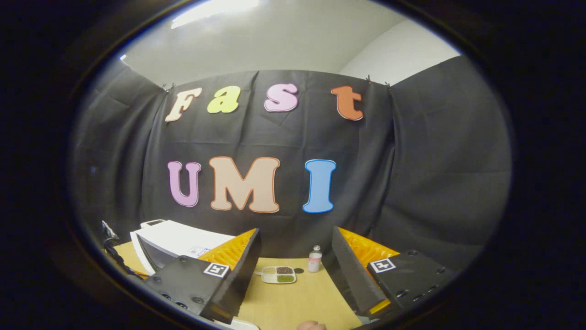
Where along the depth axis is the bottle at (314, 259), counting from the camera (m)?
0.555 meters
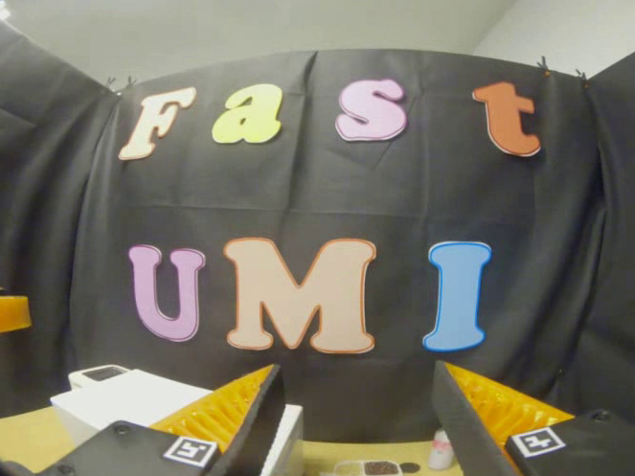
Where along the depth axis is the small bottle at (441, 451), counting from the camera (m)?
0.492 meters
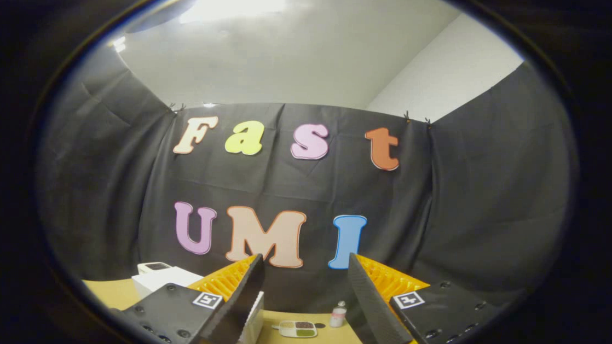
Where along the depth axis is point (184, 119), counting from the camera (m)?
0.937 meters
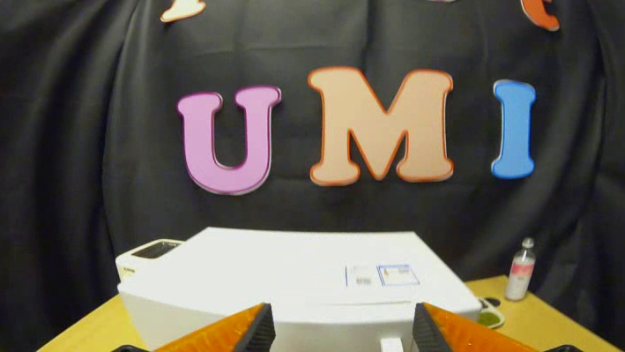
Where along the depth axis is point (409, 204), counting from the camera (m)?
0.648 meters
